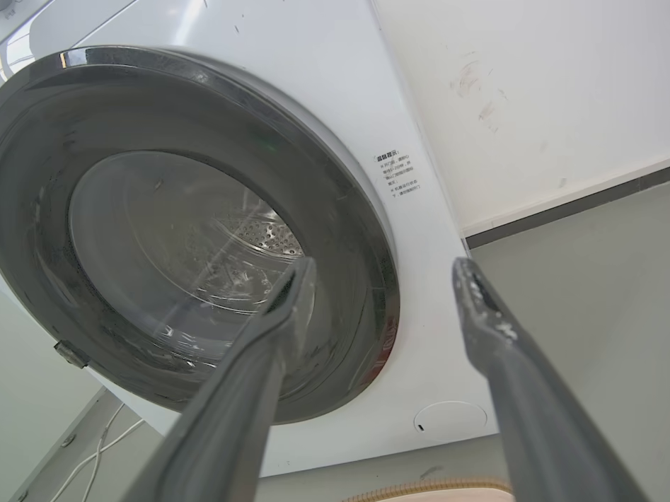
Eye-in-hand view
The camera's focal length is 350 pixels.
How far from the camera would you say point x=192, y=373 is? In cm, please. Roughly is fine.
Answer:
Around 53 centimetres
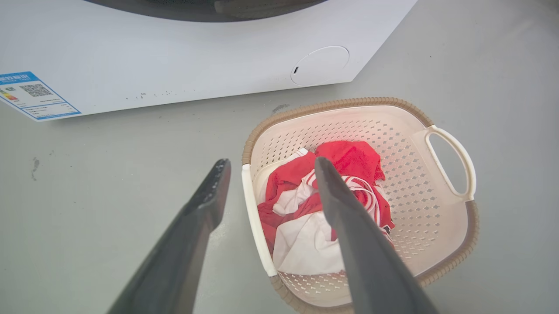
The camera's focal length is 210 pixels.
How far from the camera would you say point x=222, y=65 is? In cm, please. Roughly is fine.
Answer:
Around 35 centimetres
